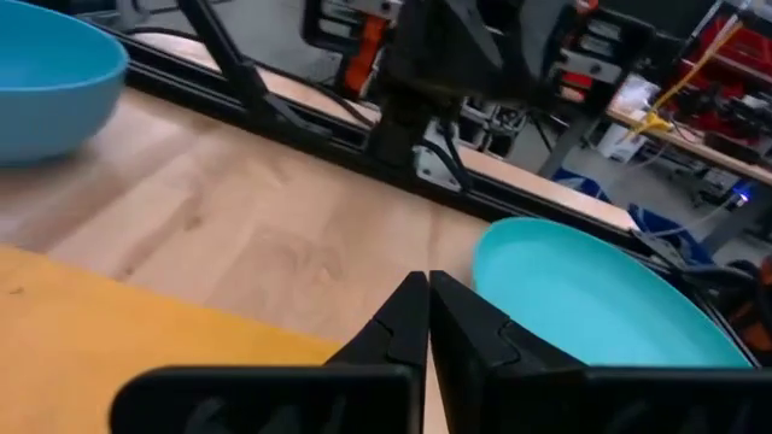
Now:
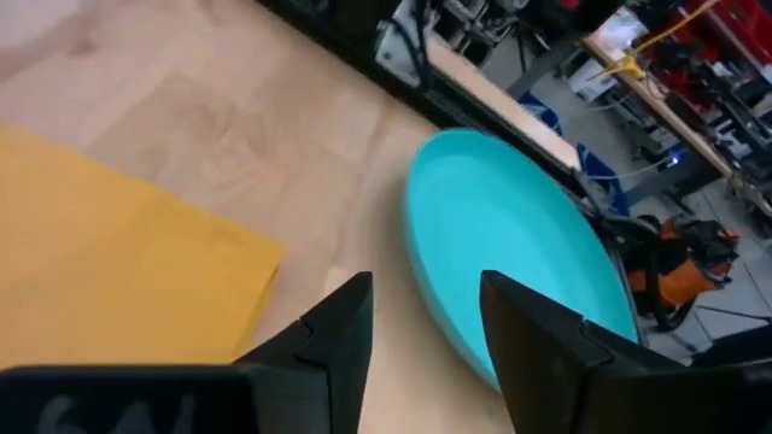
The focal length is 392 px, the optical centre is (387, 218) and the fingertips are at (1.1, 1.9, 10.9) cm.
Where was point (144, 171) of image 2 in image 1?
[250, 311]
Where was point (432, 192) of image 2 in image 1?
[499, 280]
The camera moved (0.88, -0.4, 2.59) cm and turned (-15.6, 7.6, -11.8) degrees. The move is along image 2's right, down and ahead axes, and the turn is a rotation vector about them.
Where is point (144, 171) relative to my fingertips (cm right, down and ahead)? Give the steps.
Same point in image 1: (250, 311)
Lens distortion: small
With the camera's turn undone = (250, 311) rotated by (15.6, -7.6, 11.8) degrees = (186, 169)
Shift in x = 186 − 144 = 42 px
Pixels from centre = 186 − 387 = -201 px
Depth = (focal length × move right − pixels from centre × move ahead) ÷ shift = (392 × 0.88 − (-201) × 2.59) ÷ 42 = (344.96 − (-520.59)) ÷ 42 = 865.55 ÷ 42 = 20.6 cm
Right of the camera ≈ -13.0 cm
Down from the camera ≈ -2.5 cm
Offset = (right, down, depth) − fingertips = (-13.0, -2.5, 20.6) − (1.1, 1.9, 10.9) = (-14.1, -4.4, 9.7) cm
Between the fingers? no
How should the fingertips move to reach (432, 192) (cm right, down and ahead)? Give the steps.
Same point in image 1: (499, 280)
Lens distortion: small
With the camera's turn undone = (499, 280) rotated by (15.6, -7.6, 11.8) degrees = (440, 188)
Shift in x = 440 − 432 = 8 px, too small to triangulate
Depth ≈ 31.6 cm
Right of the camera = (x − centre x) × depth ÷ focal length = (432 − 387) × 31.6 ÷ 392 = 3.6 cm
Down from the camera = (y − centre y) × depth ÷ focal length = (192 − 218) × 31.6 ÷ 392 = -2.1 cm
Offset = (right, down, depth) − fingertips = (3.6, -2.1, 31.6) − (1.1, 1.9, 10.9) = (2.5, -4.0, 20.7) cm
Between the fingers? no
